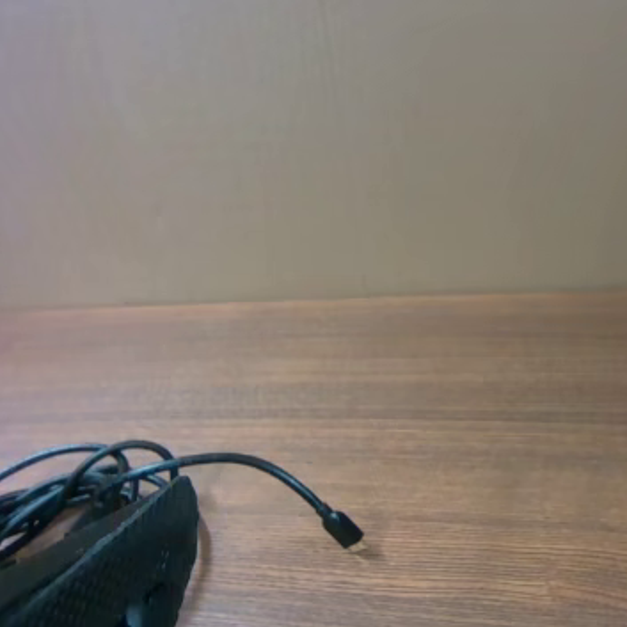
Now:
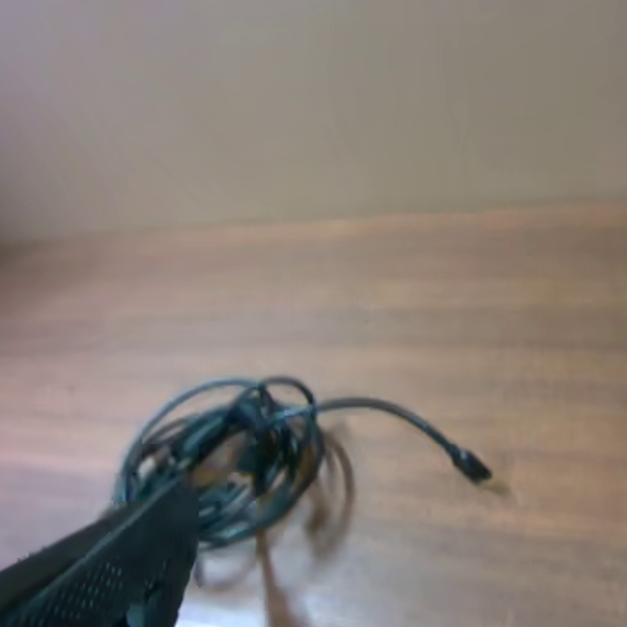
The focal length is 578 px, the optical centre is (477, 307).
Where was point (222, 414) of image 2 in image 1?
[64, 483]
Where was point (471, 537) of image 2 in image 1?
[337, 603]
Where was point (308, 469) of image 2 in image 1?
hidden
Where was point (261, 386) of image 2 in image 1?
[115, 450]
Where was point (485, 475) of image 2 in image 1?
[357, 536]
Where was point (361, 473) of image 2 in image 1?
[220, 544]
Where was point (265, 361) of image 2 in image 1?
[127, 434]
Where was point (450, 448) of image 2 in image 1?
[320, 506]
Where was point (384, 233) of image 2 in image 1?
[273, 316]
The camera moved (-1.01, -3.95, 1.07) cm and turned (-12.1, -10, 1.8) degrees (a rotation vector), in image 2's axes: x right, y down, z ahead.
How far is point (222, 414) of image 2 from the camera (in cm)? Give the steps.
In image 1: (64, 483)
Lens distortion: small
Without the rotation = (64, 483) rotated by (12.1, 10, -1.8) degrees = (216, 355)
Shift in y = 355 − 414 = -59 px
Pixels from centre = 355 − 307 = 48 px
Depth = (focal length × move down − pixels from centre × move ahead) ÷ shift = (578 × (-3.95) − 48 × 1.07) ÷ (-59) = (-2283.1 − 51.36) ÷ (-59) = -2334.46 ÷ (-59) = 39.6 cm
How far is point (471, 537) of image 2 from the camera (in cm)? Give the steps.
In image 1: (337, 603)
Lens distortion: small
Without the rotation = (337, 603) rotated by (12.1, 10, -1.8) degrees = (454, 459)
Shift in y = 459 − 537 = -78 px
Pixels from centre = 459 − 307 = 152 px
Depth = (focal length × move down − pixels from centre × move ahead) ÷ shift = (578 × (-3.95) − 152 × 1.07) ÷ (-78) = (-2283.1 − 162.64) ÷ (-78) = -2445.74 ÷ (-78) = 31.4 cm
